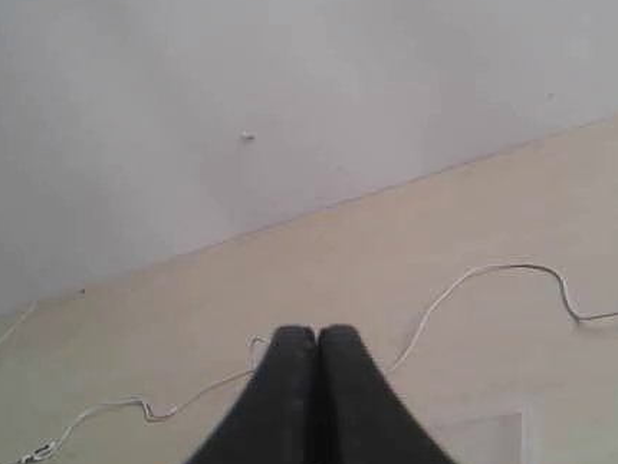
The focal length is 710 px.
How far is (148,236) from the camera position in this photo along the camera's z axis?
1003mm

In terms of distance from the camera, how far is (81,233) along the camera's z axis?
3.409 feet

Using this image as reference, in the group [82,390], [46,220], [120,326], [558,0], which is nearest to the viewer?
[558,0]

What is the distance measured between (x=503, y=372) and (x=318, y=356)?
1.369 ft

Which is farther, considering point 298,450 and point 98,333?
point 98,333

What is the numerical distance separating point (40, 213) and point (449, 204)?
61.9cm

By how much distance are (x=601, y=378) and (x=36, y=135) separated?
77.6cm

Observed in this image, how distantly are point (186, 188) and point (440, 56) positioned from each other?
1.270 feet

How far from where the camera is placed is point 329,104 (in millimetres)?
784

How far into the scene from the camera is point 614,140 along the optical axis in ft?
2.176

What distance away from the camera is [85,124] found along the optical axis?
914 millimetres

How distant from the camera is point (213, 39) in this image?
2.556ft

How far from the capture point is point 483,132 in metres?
0.749

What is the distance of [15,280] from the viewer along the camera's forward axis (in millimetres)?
1149

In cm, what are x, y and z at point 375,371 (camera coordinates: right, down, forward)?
(0.9, 1.9, 9.9)

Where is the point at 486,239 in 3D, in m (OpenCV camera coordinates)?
(0.159, 0.006, 0.637)

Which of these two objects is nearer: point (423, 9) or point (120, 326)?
point (423, 9)

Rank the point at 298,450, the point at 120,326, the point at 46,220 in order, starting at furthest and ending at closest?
the point at 46,220
the point at 120,326
the point at 298,450

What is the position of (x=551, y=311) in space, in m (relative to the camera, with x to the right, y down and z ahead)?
(0.175, 0.057, 0.519)

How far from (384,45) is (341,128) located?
4.58 inches

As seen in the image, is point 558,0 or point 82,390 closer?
point 558,0

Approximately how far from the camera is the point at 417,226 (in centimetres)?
72.0

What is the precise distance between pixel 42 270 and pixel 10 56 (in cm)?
36.3
